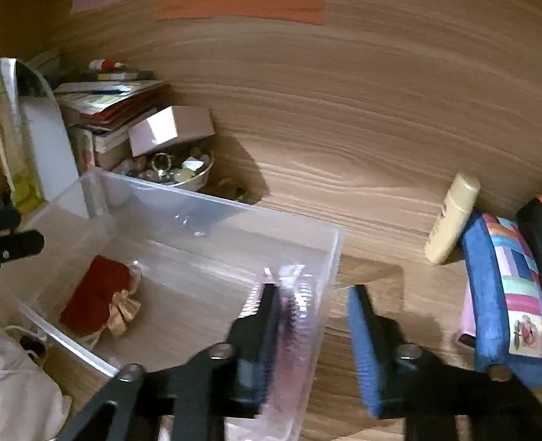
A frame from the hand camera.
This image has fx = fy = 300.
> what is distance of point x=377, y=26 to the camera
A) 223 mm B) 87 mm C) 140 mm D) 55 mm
A)
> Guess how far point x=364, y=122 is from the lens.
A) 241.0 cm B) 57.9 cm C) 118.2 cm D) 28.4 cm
D)
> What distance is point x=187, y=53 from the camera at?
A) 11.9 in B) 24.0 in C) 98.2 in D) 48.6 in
A)
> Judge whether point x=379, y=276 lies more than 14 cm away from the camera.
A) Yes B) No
A)
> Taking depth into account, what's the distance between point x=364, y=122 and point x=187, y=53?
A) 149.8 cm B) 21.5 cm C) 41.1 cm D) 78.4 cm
B)
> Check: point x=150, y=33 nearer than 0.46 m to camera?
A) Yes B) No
A)
